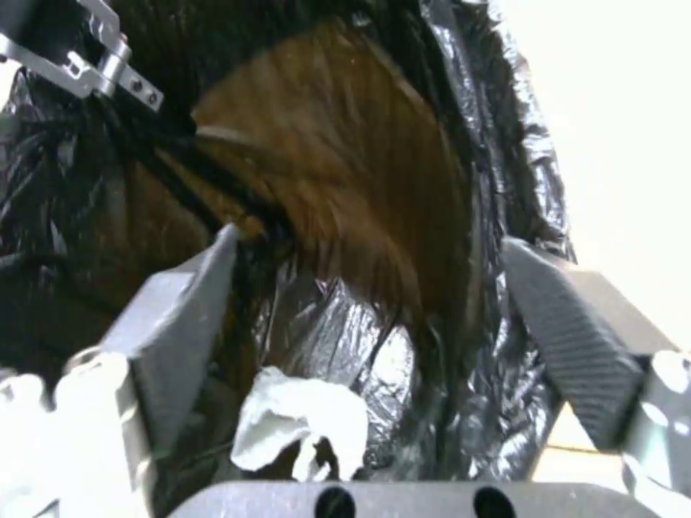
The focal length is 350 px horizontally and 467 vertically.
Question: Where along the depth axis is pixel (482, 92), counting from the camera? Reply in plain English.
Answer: The depth of pixel (482, 92) is 104 mm.

